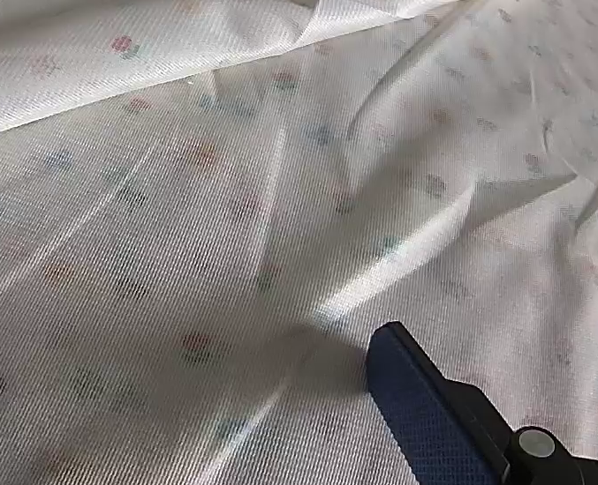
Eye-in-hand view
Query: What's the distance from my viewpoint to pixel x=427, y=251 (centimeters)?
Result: It's 14.4 cm away.
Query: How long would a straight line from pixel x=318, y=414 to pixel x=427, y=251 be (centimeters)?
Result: 5.3 cm or so.
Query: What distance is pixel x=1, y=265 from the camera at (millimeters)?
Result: I'd say 114 mm.
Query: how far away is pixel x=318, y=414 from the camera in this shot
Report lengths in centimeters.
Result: 11.7 cm, roughly.
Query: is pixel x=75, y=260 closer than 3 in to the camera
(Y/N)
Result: N
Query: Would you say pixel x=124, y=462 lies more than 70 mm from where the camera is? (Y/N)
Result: Y
